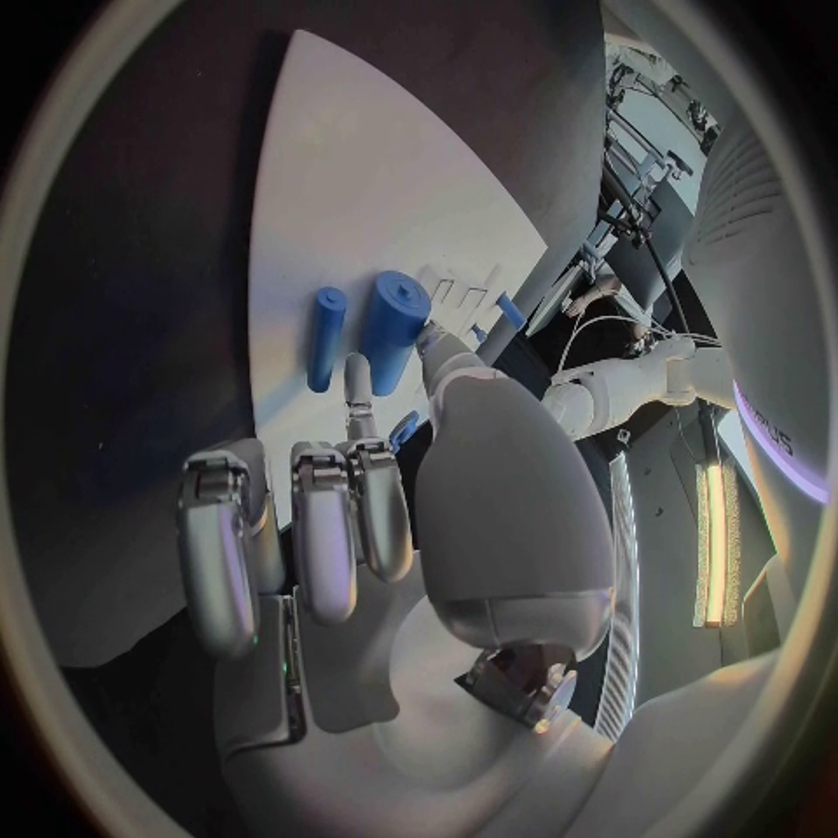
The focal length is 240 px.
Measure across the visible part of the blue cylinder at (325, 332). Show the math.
Actual span: about 4.8 cm
Opposite edges: (316, 392), (333, 288)
Apparent span = sqrt((333 - 316)^2 + (392 - 288)^2) = 105 px
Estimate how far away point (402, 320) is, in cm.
11.9
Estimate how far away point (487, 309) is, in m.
0.27
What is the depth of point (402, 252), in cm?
11.9
